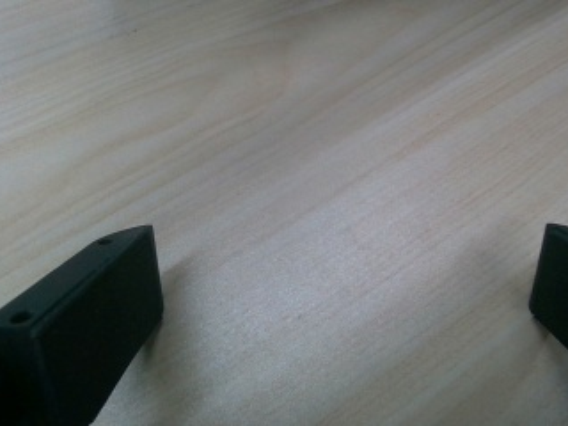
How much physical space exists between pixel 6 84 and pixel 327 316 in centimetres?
15.9

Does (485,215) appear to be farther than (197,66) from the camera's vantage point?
No

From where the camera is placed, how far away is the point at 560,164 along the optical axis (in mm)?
135

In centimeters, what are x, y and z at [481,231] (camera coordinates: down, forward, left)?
(0.6, 12.7, -6.8)

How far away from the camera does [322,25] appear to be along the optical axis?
0.171 m

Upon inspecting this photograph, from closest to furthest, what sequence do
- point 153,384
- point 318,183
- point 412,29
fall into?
point 153,384 → point 318,183 → point 412,29

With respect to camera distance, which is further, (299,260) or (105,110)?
(105,110)

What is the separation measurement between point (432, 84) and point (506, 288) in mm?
84

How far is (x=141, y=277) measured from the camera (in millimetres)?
85

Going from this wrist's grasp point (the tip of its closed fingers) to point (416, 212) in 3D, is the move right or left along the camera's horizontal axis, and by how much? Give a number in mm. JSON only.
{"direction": "right", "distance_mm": 29}

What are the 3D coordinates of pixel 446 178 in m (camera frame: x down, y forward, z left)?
(-0.013, 0.136, -0.059)

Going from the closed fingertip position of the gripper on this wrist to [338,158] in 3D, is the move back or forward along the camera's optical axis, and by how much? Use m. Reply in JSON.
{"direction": "forward", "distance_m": 0.028}

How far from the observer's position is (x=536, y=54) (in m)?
0.158

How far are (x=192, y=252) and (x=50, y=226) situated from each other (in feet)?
0.160

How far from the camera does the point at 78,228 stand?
132 mm

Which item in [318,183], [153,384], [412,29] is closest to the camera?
[153,384]

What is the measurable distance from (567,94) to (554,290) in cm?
10.4

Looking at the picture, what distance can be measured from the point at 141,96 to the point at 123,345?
0.110 meters

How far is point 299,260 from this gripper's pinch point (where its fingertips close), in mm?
20

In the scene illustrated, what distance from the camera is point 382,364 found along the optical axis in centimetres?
11.3

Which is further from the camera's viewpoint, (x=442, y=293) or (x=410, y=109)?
(x=410, y=109)

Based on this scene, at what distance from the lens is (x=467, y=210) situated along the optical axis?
0.131 metres

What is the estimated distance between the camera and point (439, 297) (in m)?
0.119

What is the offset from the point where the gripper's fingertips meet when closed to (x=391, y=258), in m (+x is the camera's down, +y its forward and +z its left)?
(0.007, 0.012, -0.019)

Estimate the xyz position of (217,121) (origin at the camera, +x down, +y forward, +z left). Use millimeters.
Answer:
(-35, 150, 25)

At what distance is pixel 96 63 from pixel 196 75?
4.4 centimetres

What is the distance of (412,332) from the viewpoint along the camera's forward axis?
11.6 cm
